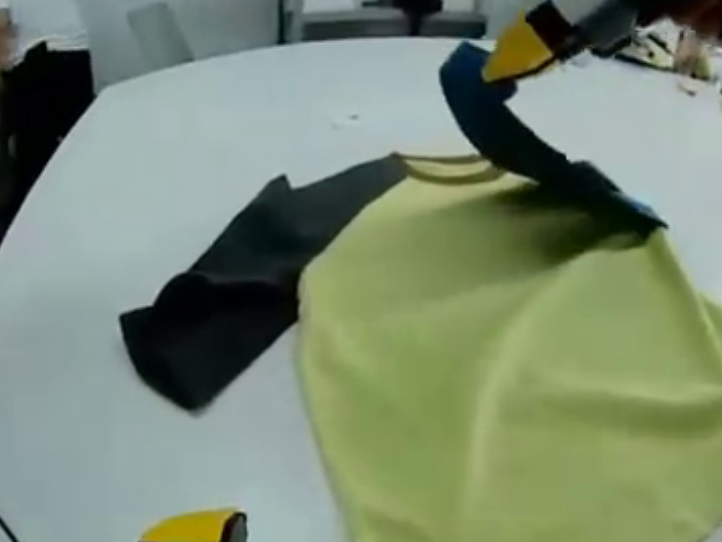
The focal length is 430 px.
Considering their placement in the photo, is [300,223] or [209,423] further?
[300,223]

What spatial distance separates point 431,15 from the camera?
76.95 inches

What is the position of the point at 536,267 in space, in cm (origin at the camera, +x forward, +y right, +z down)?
(31.2, 13.5, -0.4)

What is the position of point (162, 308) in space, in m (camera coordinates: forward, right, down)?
(0.261, -0.132, 0.020)

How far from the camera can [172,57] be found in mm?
1665

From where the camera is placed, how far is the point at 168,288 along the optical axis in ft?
0.854

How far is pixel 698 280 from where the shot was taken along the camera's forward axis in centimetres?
30.6

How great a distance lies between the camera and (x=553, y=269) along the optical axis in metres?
0.311

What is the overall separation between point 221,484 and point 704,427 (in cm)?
29.5

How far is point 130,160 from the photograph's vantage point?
1.649ft

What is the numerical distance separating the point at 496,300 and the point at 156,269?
271 millimetres

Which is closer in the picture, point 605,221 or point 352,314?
point 352,314

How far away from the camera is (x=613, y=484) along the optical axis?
179 millimetres

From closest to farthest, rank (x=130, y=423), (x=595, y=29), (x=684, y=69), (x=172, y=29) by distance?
(x=595, y=29)
(x=130, y=423)
(x=684, y=69)
(x=172, y=29)

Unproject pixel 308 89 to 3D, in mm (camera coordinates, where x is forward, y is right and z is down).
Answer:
(664, -101, -295)

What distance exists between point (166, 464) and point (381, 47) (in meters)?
0.989

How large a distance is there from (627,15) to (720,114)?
1243 millimetres

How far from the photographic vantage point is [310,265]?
31.4 cm

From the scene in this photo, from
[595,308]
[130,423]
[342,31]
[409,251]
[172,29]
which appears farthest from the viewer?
[342,31]

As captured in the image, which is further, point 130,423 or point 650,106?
point 650,106

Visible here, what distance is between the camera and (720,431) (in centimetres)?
19.0

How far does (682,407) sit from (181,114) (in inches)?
28.95

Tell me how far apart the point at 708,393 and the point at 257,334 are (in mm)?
307
